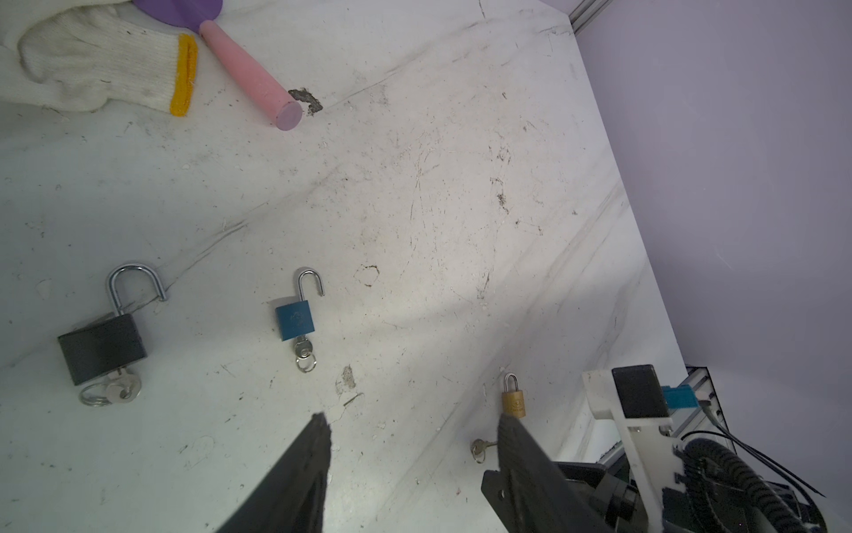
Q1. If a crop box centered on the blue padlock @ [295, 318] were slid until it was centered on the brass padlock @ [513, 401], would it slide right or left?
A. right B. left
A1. A

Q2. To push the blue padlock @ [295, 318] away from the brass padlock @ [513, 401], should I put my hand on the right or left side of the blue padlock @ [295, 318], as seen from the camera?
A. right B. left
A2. A

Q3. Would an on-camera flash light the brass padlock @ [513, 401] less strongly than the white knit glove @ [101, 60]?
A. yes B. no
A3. A

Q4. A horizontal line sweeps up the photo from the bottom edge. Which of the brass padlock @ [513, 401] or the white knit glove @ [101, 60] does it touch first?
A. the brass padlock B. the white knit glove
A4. A

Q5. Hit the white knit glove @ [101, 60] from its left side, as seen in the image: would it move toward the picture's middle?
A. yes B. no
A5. A

